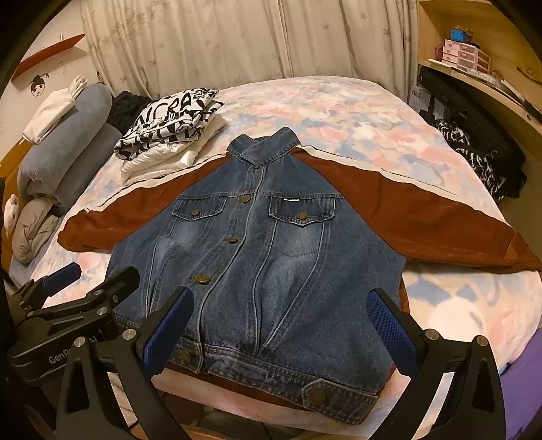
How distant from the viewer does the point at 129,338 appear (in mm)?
60
